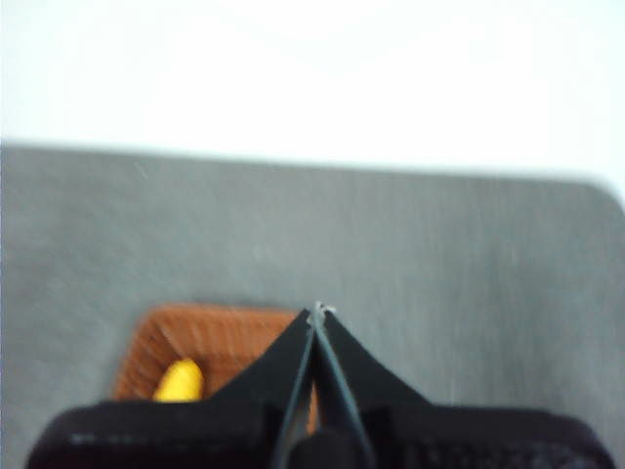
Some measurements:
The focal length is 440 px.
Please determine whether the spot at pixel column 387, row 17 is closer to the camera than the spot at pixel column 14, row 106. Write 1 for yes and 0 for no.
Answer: 1
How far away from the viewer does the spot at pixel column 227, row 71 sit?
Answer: 60.3 cm
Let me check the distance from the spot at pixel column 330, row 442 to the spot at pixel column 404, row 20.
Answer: 54.8 cm
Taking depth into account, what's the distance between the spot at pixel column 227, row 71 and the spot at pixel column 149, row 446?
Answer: 61.2 cm
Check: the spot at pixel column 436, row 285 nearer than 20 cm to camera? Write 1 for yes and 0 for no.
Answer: 0
